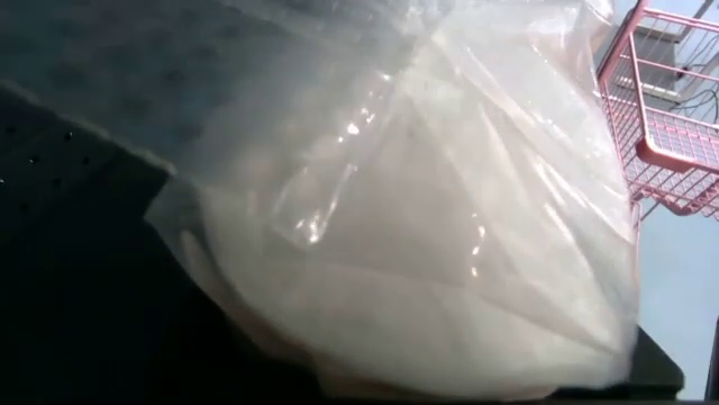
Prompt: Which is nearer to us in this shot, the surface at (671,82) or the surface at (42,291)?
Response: the surface at (42,291)

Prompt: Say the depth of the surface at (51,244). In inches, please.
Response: approx. 9.9 in

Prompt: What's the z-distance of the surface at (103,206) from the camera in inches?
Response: approx. 10.7 in

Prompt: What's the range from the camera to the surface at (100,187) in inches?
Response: approx. 11.0 in

